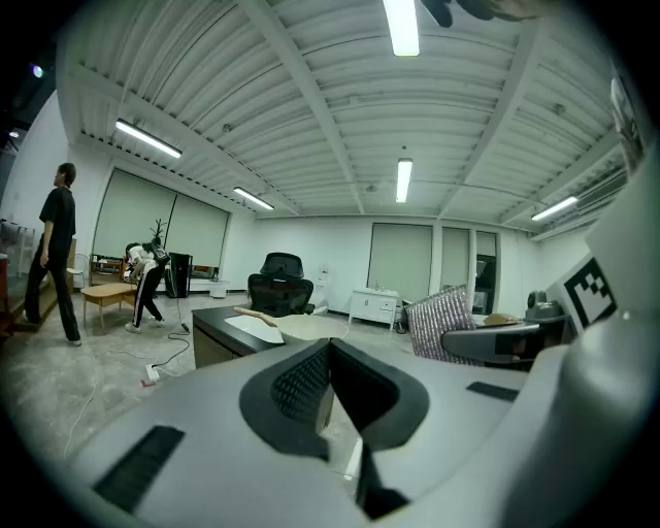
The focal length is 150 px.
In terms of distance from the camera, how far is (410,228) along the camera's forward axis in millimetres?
3747

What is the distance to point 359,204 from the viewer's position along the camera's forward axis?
11.359ft

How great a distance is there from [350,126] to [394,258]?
10.159 feet

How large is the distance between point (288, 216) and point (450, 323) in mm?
4999

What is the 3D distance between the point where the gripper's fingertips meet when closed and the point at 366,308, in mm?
3499

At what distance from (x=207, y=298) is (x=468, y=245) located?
6.947 metres

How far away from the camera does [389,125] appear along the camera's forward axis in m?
1.451

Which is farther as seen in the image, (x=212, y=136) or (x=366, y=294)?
(x=366, y=294)

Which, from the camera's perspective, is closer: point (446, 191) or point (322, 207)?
point (446, 191)

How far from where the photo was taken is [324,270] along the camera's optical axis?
13.781ft

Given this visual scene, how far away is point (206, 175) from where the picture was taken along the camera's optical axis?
277.4cm

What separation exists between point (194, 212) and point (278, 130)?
10.816ft

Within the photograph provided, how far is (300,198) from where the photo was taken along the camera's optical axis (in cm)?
386.8

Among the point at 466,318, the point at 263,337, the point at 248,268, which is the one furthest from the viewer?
the point at 248,268

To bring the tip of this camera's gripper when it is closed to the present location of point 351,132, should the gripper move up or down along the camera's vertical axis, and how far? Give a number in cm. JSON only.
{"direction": "up", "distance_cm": 176.1}

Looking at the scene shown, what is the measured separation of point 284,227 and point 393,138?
12.874 feet

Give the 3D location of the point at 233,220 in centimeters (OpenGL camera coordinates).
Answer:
(-293.5, 131.2, -426.7)

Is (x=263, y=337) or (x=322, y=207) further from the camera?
(x=322, y=207)

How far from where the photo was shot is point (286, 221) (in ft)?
15.790

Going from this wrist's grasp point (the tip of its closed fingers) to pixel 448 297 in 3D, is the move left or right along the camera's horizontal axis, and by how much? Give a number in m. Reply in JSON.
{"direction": "right", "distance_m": 0.136}

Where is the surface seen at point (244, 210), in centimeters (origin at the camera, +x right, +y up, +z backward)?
(-273.9, 169.3, -457.8)

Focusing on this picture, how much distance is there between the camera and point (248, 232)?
4789mm

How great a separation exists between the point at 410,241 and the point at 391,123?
2909 mm

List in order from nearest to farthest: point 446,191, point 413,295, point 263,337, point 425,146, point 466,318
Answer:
point 466,318 → point 263,337 → point 425,146 → point 446,191 → point 413,295

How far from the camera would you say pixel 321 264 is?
4.271 meters

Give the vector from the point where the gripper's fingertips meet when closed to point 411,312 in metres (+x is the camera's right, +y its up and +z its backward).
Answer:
(0.101, -0.013, -0.076)

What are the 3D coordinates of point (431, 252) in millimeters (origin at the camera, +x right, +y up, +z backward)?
(2604, 269, -3534)
